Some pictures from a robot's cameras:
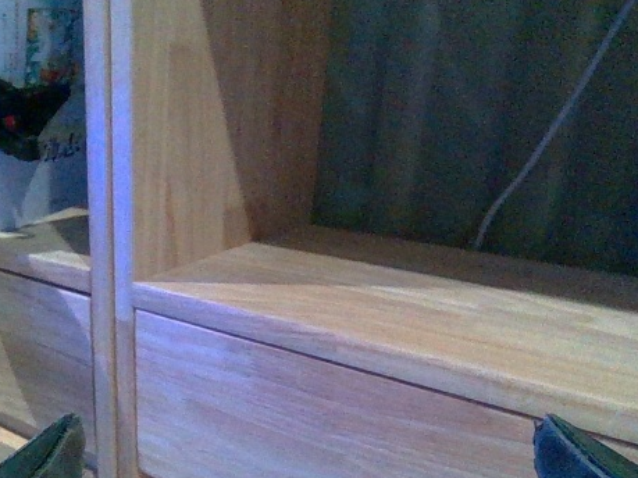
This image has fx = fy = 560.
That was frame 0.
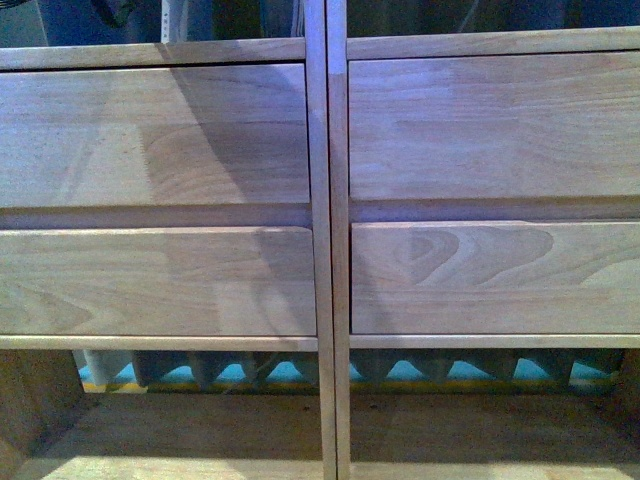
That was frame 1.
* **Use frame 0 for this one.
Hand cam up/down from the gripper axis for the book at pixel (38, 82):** up
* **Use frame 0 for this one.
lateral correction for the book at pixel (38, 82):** left
